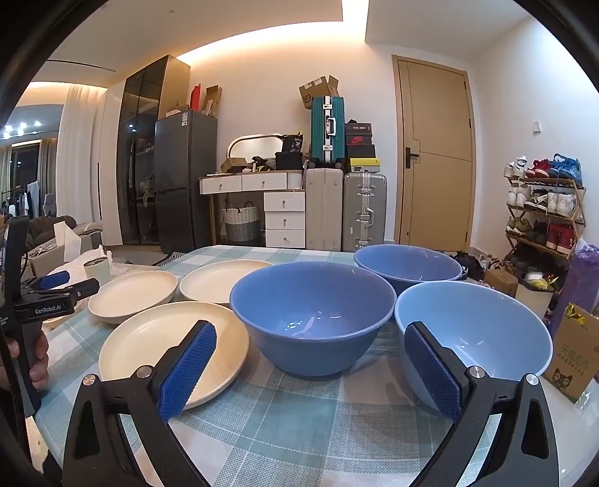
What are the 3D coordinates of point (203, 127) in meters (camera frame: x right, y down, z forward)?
(-1.224, -1.509, 2.119)

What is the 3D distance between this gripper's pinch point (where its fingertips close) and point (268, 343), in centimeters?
8.3

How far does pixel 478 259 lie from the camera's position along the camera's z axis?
1.818 m

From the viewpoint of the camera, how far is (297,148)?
6.556ft

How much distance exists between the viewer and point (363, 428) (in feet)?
0.557

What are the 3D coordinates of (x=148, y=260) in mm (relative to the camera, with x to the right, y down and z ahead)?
(-1817, 18, 2114)

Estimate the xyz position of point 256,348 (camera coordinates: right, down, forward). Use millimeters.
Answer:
(-72, 118, 283)

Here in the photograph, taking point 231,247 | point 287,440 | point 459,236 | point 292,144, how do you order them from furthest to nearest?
1. point 459,236
2. point 292,144
3. point 231,247
4. point 287,440

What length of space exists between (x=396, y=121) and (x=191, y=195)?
245.9cm

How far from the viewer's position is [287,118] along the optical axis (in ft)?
7.628

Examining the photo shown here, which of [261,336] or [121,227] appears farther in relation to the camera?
[121,227]

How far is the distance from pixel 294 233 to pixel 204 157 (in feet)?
4.637

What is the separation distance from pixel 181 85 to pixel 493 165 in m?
4.048

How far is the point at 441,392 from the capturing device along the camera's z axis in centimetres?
6.3

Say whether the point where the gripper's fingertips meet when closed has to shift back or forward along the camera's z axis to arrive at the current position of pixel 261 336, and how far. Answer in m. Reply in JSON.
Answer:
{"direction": "forward", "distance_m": 0.063}

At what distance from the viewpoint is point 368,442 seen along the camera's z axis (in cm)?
15.4

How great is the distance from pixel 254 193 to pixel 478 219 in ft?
9.168

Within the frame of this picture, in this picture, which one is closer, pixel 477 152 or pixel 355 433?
pixel 355 433

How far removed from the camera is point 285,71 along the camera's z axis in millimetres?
2114

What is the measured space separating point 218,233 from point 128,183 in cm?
166.1

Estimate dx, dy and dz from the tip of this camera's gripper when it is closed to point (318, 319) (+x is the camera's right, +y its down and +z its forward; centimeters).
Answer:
(1.1, 5.2, 19.9)

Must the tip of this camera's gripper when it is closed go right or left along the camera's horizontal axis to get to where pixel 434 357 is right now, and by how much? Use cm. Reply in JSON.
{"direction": "right", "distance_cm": 4.6}

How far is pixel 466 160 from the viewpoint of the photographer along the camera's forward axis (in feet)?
7.330

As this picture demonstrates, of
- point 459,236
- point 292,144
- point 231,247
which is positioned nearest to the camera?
point 231,247

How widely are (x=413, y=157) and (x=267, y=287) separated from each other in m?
2.710

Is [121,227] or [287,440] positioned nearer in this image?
[287,440]

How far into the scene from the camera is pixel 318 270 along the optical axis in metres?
0.346
